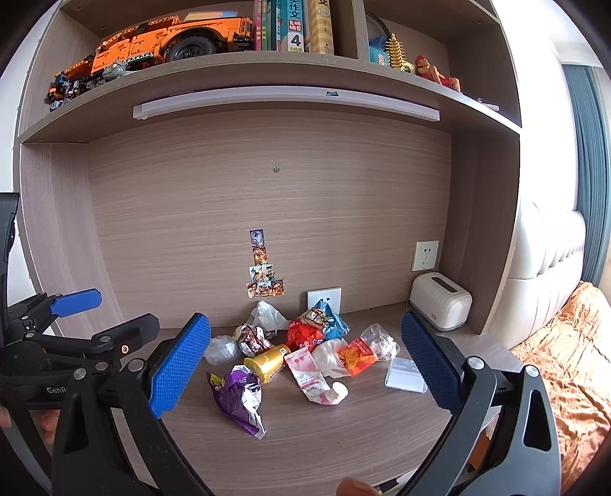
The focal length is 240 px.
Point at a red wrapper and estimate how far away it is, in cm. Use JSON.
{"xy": [302, 336], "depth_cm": 44.5}
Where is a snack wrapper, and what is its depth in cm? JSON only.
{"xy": [236, 393], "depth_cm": 29.7}
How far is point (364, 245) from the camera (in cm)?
55.1
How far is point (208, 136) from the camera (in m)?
0.397
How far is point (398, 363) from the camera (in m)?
0.422
